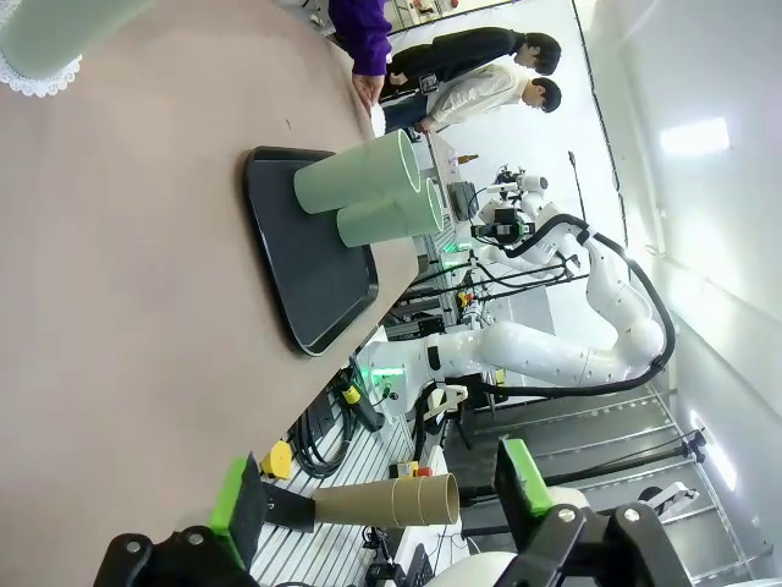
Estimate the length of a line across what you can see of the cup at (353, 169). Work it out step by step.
Physical span ≈ 7.0 cm
Opposite edges: (349, 149), (361, 202)
Span in the image = √((361 − 349)² + (202 − 149)²) = 54 px
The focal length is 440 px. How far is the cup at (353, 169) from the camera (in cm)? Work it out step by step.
Distance from the camera = focal length × physical span ÷ span in the image = 440 × 7.0 ÷ 54 = 57.0 cm
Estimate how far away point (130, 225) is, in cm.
29.5
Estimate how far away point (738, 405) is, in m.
2.606
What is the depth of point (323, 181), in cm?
54.9
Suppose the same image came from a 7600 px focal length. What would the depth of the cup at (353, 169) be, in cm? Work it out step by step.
Distance from the camera = focal length × physical span ÷ span in the image = 7600 × 7.0 ÷ 54 = 985.2 cm
